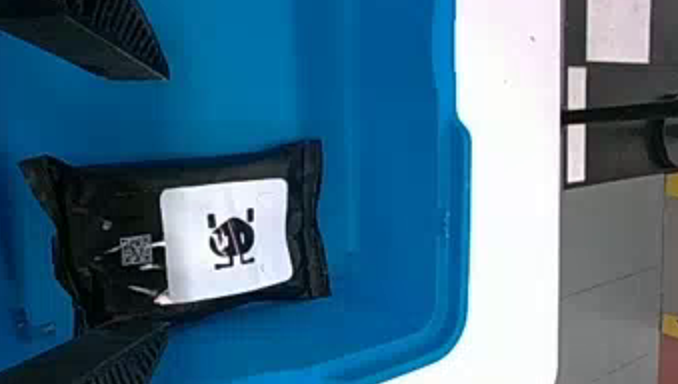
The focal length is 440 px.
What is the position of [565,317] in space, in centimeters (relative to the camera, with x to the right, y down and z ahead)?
(86.6, 48.0, 167.4)

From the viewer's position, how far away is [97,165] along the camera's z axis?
0.197m

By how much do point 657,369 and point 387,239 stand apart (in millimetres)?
2453

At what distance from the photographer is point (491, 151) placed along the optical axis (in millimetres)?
333

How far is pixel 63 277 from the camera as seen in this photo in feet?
0.606

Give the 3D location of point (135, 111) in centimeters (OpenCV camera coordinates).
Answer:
(-10.0, -4.0, 20.9)

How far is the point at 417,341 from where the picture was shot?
223 mm

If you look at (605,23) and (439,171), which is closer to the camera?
(439,171)

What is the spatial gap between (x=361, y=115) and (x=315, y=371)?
14.6 cm

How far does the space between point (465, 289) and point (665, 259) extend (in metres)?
2.259

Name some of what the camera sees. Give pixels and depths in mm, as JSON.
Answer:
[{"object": "black packet", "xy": [111, 217], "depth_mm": 192}]

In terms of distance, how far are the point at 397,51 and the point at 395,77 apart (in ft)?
0.045

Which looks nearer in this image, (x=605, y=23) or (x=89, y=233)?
(x=89, y=233)

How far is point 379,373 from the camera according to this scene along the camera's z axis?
204 mm

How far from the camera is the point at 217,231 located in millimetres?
217

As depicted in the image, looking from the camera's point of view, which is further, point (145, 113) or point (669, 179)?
point (669, 179)

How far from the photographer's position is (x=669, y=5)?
6.002 feet

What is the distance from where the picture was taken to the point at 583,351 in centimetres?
175.2
